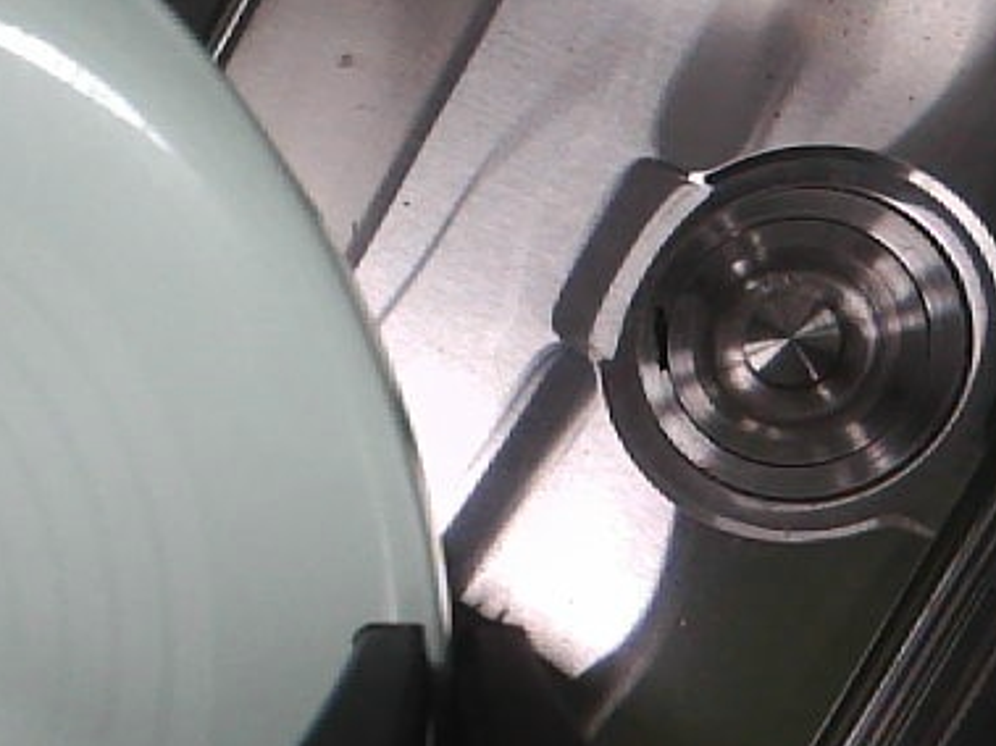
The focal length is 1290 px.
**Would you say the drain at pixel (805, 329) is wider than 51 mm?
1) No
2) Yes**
2)

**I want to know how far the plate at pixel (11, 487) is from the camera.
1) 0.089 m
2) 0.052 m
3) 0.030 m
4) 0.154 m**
4)

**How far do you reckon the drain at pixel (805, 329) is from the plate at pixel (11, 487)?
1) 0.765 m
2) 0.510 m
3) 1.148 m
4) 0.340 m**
4)

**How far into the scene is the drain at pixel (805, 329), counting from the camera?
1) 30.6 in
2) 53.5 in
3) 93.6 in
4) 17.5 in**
4)

